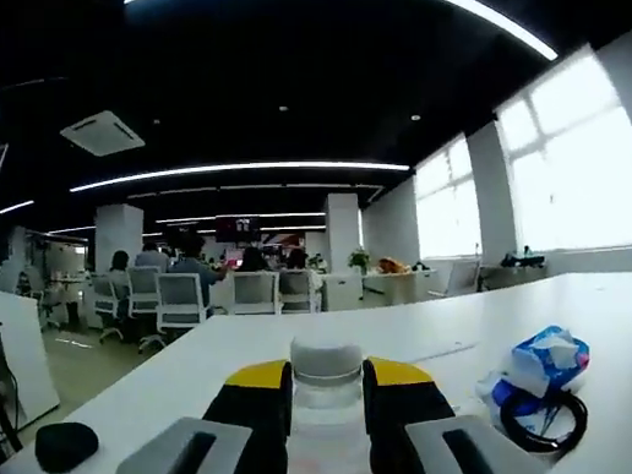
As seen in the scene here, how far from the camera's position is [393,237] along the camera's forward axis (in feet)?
18.435

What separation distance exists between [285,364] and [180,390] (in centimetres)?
38.6

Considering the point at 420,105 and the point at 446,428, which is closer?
the point at 446,428

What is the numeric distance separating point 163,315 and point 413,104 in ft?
13.201

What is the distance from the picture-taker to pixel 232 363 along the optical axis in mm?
494

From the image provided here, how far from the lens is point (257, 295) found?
8.209 ft

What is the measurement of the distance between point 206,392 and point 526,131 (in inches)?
140.75

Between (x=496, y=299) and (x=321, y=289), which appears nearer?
(x=496, y=299)

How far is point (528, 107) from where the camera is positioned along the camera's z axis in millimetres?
1990

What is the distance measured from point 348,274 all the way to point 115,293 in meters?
3.113

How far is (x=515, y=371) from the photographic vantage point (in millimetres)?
235

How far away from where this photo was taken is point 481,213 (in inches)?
122.33

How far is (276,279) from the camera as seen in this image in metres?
2.542

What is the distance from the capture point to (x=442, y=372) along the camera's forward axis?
0.383m

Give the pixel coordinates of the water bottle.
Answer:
[328, 432]

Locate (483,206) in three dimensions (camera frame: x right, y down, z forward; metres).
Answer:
(2.346, -0.442, 3.080)

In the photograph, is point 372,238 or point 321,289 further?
point 372,238

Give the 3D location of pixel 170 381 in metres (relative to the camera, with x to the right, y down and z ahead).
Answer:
(-0.273, 0.263, 0.367)
